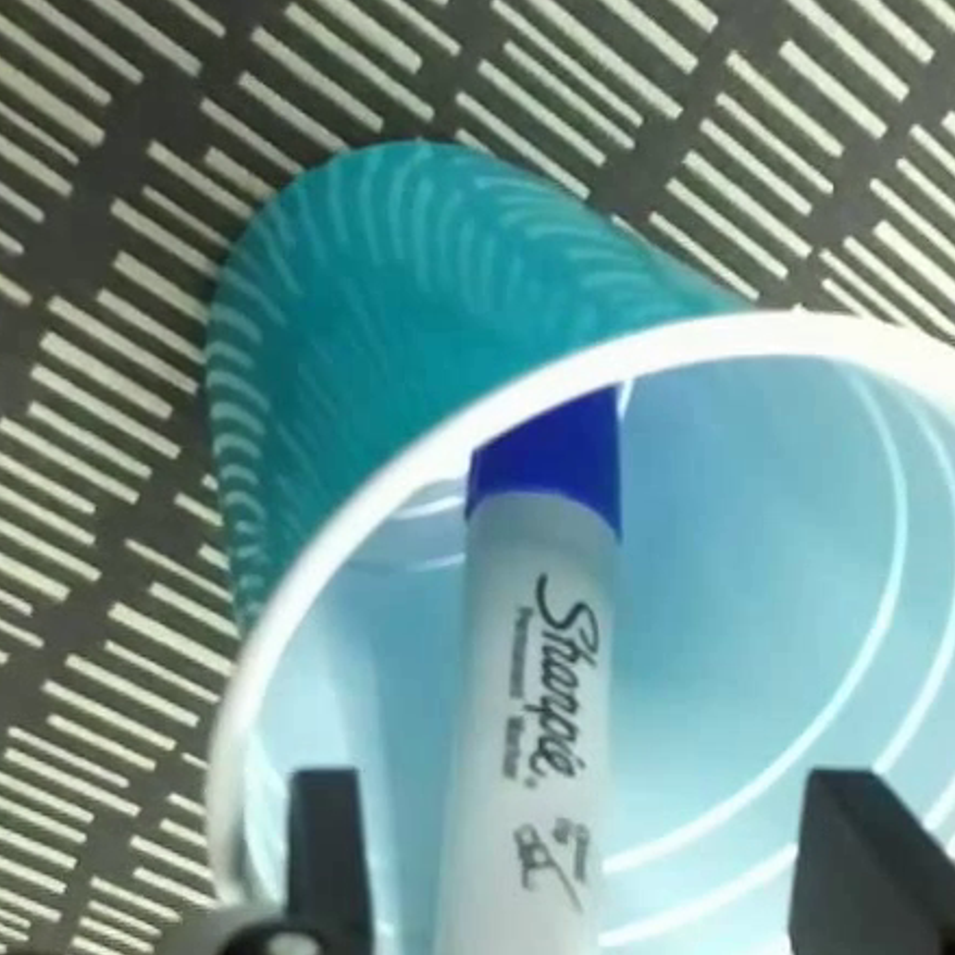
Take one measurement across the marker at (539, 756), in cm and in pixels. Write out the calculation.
Physical size ≈ 1.8 cm
Opposite edges: (456, 750), (607, 762)
Size in pixels = √((607 - 456)² + (762 - 750)²) = 151 px
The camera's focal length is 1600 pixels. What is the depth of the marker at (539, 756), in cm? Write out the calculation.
Distance from the camera = focal length × physical size / size in pixels = 1600 × 1.8 / 151 = 19.1 cm
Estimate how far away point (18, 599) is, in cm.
27.5
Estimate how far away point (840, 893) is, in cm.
15.5
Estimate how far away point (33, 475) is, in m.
0.263
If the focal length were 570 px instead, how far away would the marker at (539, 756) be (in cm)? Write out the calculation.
Distance from the camera = focal length × physical size / size in pixels = 570 × 1.8 / 151 = 6.8 cm
